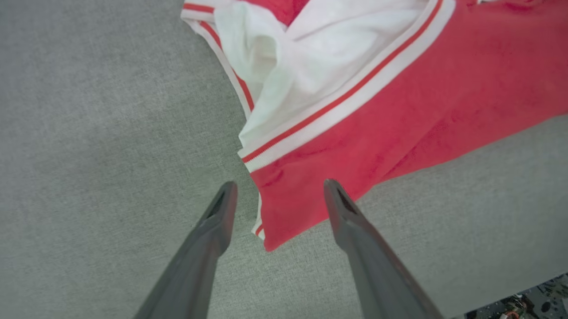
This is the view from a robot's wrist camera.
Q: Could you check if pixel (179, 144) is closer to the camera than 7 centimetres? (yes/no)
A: no
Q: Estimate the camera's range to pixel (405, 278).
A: 5.7 centimetres
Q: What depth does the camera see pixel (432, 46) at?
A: 15.9 centimetres
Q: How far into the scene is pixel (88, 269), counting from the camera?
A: 17.5 centimetres
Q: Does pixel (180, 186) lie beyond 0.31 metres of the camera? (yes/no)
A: no
